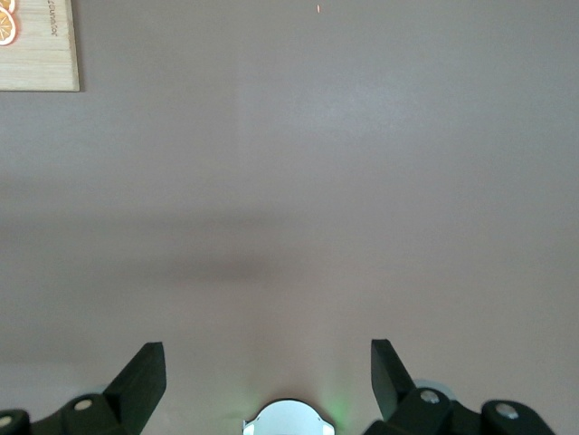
The distance from the camera to point [239, 133] is 61.8 cm.
From the viewpoint of this photo, point [206, 306] is 67.8 cm away.
distance from point [386, 276] to point [360, 273] is roughly 5.1 cm
The z-distance from the camera to point [468, 134] is 61.3 cm.
The 3D distance between point [206, 306] and point [148, 326] comes to 12.5 cm.
Relative to the camera, point [360, 273] sits at a depth of 66.2 cm.
Along the camera's viewing axis, point [386, 276] is 66.3 cm out.
The distance of point [239, 133] from point [468, 134] is about 40.3 cm.
